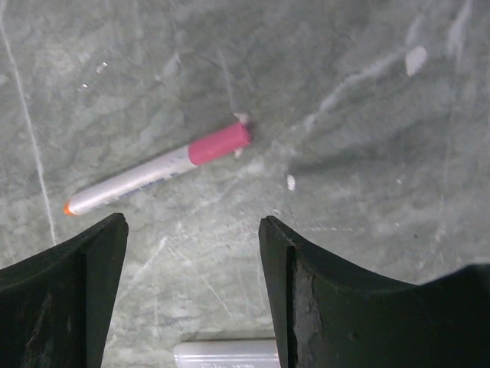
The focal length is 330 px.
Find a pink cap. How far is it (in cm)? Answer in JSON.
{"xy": [231, 138], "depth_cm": 16.4}
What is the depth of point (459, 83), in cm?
13.7
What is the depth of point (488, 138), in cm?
14.2
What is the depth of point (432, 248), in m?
0.166
